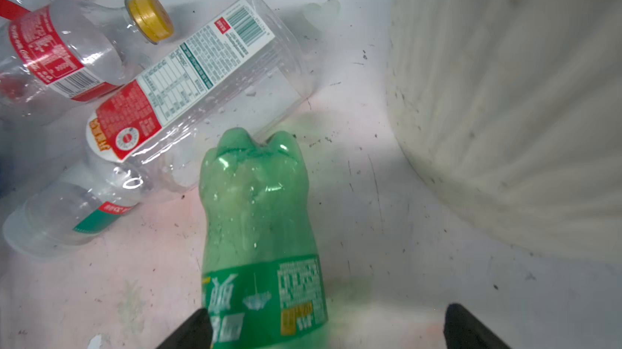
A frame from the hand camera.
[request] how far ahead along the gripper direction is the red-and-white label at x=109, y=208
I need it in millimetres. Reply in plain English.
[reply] The approach-axis offset between the TCP and the red-and-white label at x=109, y=208 is 72 millimetres.
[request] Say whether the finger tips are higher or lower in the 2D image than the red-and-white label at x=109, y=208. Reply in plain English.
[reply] The finger tips are lower in the 2D image.
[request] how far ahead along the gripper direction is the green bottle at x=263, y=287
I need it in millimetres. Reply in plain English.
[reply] The approach-axis offset between the TCP and the green bottle at x=263, y=287 is 13 millimetres.
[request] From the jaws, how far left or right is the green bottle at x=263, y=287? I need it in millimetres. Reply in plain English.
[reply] In the left-right direction, the green bottle at x=263, y=287 is displaced from the claw by 26 millimetres left.
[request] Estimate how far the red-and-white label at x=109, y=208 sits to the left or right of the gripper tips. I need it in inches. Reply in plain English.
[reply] Laterally, the red-and-white label at x=109, y=208 lies away from the gripper tips by 5.5 inches left.
